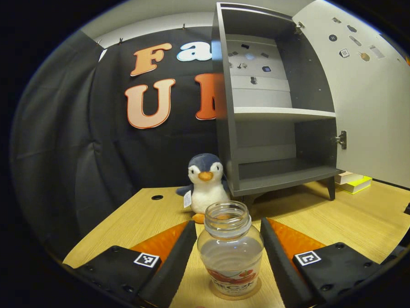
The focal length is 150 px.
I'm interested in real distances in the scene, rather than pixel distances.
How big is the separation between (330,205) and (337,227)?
13.6 cm

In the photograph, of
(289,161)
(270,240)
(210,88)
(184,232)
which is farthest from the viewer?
(210,88)

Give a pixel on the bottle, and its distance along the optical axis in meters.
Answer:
[231,254], 0.095 meters

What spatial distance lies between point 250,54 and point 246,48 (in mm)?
57

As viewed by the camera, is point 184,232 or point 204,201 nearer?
point 184,232

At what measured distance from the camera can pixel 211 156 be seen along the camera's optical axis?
40.4 centimetres

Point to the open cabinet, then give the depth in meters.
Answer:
[272,113], 0.304 meters

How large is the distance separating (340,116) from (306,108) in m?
0.198

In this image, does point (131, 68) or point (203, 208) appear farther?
point (131, 68)

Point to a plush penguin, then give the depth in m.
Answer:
(206, 182), 0.391 m

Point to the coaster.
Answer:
(235,298)

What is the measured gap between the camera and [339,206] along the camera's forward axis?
0.967 ft

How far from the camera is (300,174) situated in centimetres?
34.8

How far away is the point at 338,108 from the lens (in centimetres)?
28.0

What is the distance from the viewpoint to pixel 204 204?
40.7cm

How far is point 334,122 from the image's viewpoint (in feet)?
1.025

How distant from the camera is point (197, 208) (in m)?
0.419

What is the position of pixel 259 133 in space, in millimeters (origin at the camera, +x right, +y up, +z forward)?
(224, 97, 565)

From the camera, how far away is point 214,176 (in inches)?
15.33

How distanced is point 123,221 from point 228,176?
0.411 metres

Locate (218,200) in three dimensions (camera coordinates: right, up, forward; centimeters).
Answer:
(3.8, -15.7, 41.0)
